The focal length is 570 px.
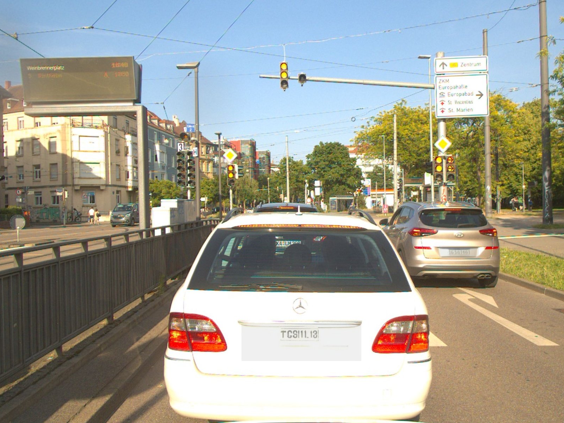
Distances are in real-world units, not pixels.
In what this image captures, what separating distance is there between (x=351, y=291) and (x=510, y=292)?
810 centimetres

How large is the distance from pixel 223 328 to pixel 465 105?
56.4 ft

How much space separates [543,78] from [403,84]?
14.4 meters

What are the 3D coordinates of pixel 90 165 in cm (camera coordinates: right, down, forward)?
(-2488, -568, 7463)

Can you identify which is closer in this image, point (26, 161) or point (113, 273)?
point (113, 273)

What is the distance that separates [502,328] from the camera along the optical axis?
735 centimetres

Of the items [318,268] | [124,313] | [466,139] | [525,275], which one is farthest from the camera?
[466,139]

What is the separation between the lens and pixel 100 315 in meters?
6.08

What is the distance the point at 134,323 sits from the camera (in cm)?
666

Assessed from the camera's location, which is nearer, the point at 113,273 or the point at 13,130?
the point at 113,273

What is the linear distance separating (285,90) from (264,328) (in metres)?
16.4

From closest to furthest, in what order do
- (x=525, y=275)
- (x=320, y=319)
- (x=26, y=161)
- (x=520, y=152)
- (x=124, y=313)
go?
(x=320, y=319)
(x=124, y=313)
(x=525, y=275)
(x=520, y=152)
(x=26, y=161)

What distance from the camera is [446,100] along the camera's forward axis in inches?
741

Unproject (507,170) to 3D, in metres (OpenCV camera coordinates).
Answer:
(27.48, -4.74, 68.47)

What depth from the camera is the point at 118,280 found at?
22.1 ft

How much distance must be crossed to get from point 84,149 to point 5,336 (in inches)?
2935

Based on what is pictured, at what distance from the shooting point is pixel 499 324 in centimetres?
757

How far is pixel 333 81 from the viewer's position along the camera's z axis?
1912 cm

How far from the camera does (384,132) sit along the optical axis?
221 feet

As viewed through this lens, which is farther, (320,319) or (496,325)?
(496,325)

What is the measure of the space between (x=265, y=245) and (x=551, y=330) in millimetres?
4942

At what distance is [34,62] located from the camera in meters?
8.40

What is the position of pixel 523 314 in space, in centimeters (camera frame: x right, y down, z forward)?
(355, 145, 826)
